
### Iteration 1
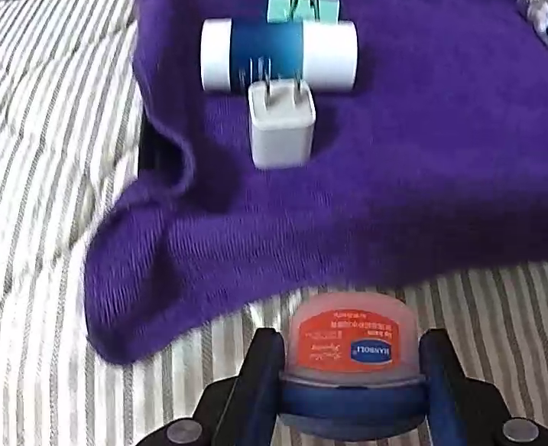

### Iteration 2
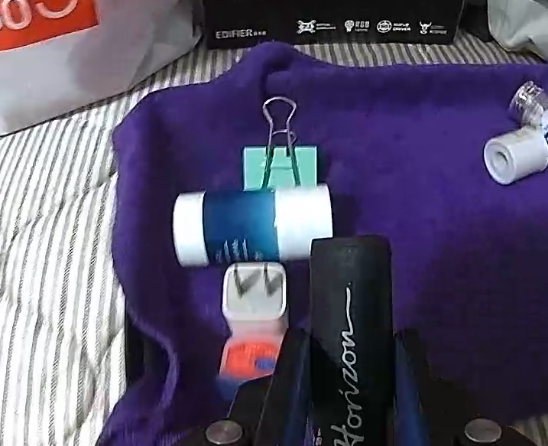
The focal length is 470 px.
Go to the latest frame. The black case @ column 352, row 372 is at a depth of 0.109m.
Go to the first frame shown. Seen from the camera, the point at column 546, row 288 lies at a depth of 0.186m.
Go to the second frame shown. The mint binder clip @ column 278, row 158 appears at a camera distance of 0.259m.
